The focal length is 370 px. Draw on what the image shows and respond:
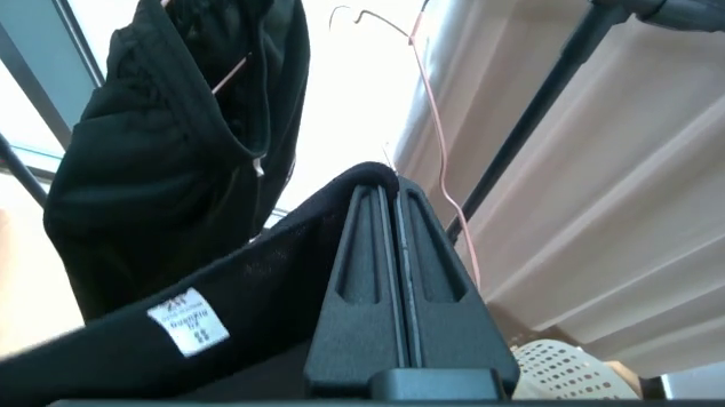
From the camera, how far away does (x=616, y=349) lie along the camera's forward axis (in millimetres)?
1128

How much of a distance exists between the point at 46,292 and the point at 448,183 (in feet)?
4.175

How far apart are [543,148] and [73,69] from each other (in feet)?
3.612

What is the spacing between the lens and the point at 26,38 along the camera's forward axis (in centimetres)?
77.8

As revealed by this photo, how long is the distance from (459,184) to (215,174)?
0.480m

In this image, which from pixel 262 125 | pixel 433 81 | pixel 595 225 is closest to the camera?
pixel 262 125

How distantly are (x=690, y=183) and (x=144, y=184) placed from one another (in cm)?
81.7

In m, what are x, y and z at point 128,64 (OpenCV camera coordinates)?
(-0.201, -0.120, 0.313)

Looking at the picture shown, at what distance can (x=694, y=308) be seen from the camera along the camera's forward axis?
2.889ft

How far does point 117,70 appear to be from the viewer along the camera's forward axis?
1.032ft

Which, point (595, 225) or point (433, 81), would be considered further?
point (595, 225)

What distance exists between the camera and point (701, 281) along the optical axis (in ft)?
2.423

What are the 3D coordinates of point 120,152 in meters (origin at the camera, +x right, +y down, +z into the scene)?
(-0.218, -0.046, 0.329)

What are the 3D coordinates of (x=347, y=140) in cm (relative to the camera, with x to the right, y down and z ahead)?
(-4.1, -17.3, 101.2)

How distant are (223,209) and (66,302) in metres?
1.067

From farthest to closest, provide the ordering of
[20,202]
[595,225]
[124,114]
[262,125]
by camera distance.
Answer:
1. [20,202]
2. [595,225]
3. [262,125]
4. [124,114]

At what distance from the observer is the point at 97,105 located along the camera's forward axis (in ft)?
1.052

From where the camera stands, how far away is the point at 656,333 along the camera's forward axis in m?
1.007

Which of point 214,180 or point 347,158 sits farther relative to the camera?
point 347,158

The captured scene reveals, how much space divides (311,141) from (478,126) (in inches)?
21.15

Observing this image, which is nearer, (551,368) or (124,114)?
(124,114)

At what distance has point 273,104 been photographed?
1.553 feet

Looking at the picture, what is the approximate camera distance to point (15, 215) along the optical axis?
49.35 inches
